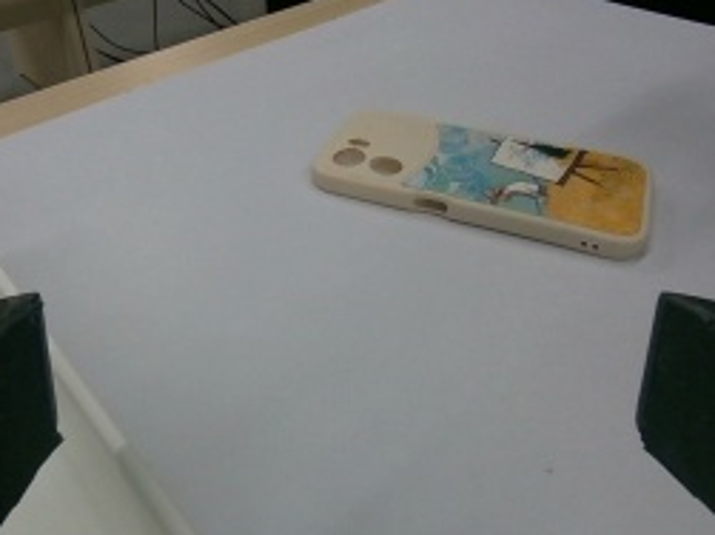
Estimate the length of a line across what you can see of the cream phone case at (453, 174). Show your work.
Real span ≈ 16.6 cm
Edge pixels: (323, 148), (647, 213)
Apparent span = √((647 − 323)² + (213 − 148)²) = 330 px
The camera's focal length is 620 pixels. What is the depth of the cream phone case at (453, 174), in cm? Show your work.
Distance from the camera = focal length × real span ÷ apparent span = 620 × 16.6 ÷ 330 = 31.2 cm
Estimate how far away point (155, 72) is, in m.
0.51
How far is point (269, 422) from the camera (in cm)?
22.6
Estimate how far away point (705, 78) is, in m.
0.43
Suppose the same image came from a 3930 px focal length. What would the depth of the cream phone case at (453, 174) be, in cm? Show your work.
Distance from the camera = focal length × real span ÷ apparent span = 3930 × 16.6 ÷ 330 = 197.7 cm
